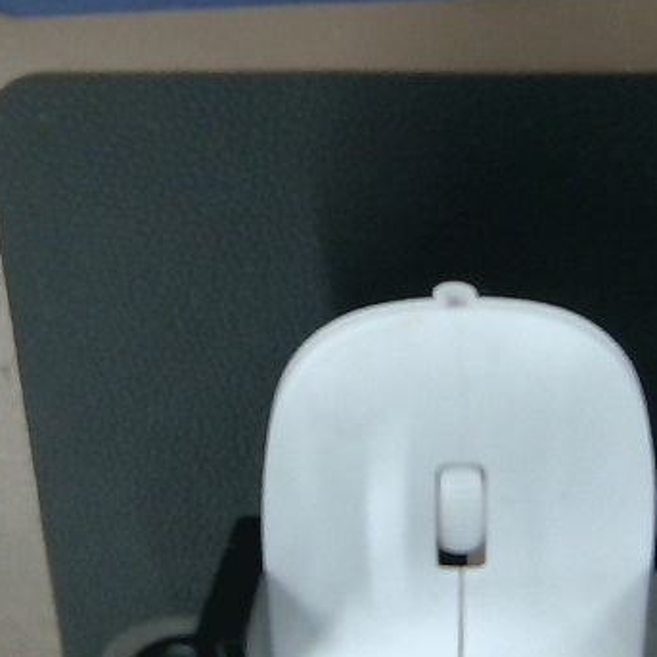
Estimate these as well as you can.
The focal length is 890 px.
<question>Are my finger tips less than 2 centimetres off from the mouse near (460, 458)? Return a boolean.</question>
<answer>False</answer>
